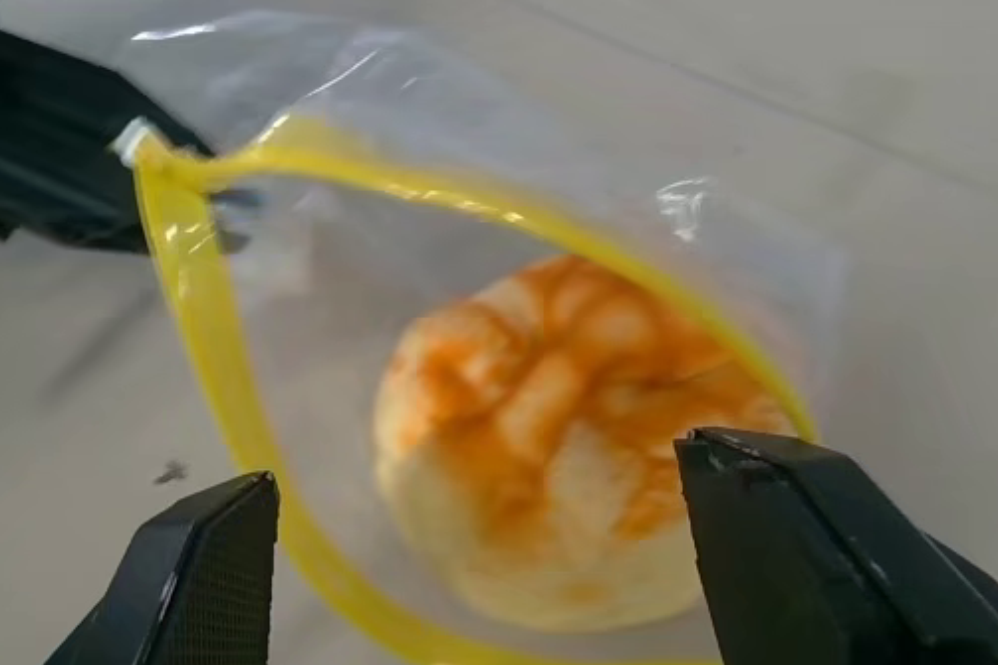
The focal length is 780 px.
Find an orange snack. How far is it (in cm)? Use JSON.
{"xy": [538, 401], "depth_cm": 14.4}
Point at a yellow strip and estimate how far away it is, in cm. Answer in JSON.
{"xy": [171, 179], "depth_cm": 13.3}
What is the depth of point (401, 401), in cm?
15.9
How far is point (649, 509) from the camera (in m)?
0.14
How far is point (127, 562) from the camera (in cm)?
7.2
